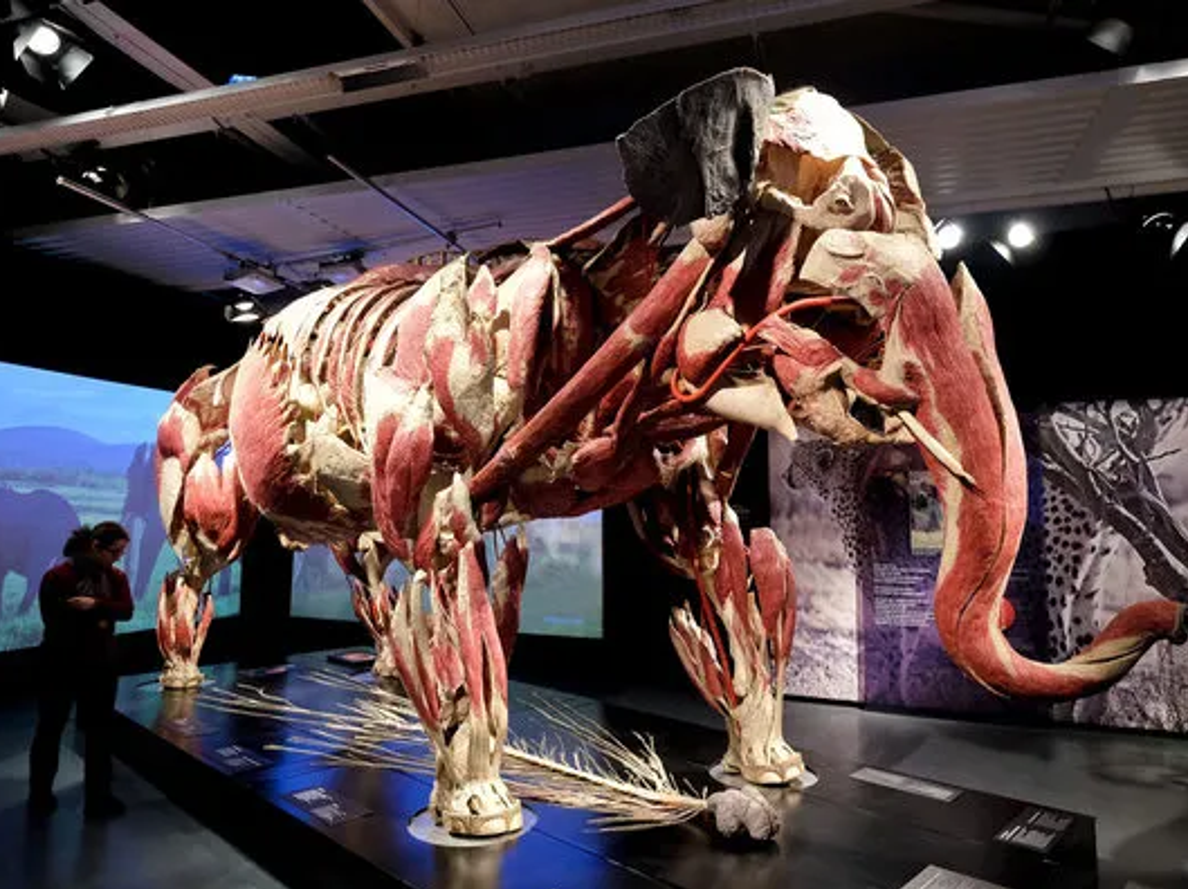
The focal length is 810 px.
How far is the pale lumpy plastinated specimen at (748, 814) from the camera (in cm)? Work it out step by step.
Edges: (708, 813), (779, 813)
Physical size: about 20.4 cm
Size in pixels = 779 - 708 = 71 px
Distance from the camera = focal length * physical size / size in pixels = 810 * 20.4 / 71 = 232.7 cm
